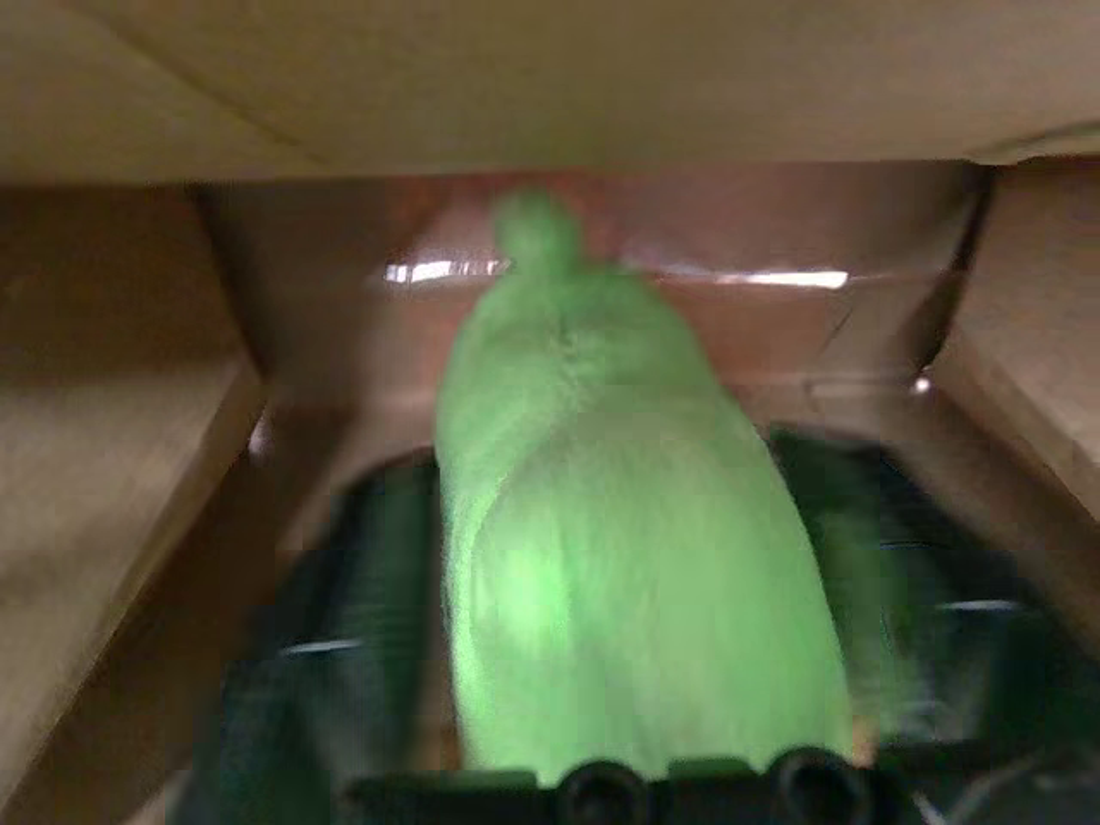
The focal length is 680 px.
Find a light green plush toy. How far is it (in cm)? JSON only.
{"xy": [640, 611], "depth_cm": 6.6}
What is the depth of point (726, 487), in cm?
7.5
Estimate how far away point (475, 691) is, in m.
0.071
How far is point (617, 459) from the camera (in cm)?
7.6
